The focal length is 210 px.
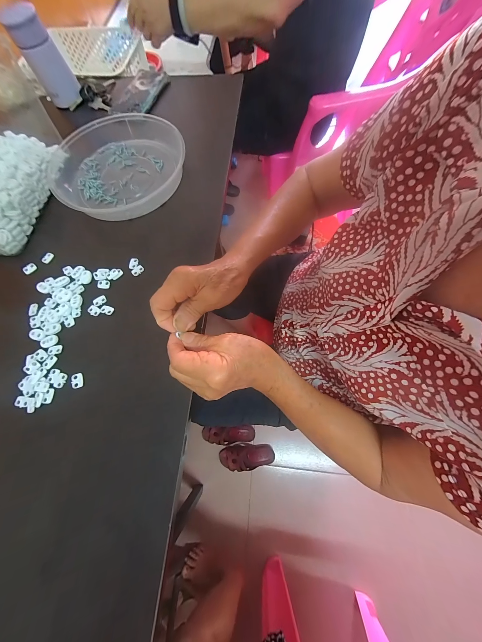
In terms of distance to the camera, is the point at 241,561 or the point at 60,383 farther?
the point at 241,561

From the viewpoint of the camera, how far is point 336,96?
2.073ft

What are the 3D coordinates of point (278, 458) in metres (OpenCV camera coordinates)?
(0.152, 0.561, 0.872)

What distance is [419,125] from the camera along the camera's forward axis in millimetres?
164

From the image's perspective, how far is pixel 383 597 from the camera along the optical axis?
101.1 cm

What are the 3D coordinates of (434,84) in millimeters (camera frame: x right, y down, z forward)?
(143, -174, 157)

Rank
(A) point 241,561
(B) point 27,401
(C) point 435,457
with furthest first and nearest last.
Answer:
(A) point 241,561, (B) point 27,401, (C) point 435,457

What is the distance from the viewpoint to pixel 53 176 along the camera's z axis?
405 millimetres

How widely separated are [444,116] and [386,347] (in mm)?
179

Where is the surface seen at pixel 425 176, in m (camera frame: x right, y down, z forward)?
(0.147, -0.115, 0.170)

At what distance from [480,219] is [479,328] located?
6.5 cm

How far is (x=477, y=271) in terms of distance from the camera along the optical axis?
0.464 feet

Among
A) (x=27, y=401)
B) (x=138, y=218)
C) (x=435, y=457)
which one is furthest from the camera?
(x=138, y=218)

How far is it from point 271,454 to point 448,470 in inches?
32.48

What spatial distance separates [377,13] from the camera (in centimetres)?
77.2

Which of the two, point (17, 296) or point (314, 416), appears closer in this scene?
point (314, 416)

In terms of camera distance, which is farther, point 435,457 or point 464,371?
point 435,457

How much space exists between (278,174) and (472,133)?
938 mm

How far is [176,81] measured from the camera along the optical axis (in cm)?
51.5

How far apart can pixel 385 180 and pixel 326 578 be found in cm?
127.4

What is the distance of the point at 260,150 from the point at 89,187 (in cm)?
71.8

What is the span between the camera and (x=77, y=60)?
0.677 metres

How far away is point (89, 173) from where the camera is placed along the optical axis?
412 millimetres
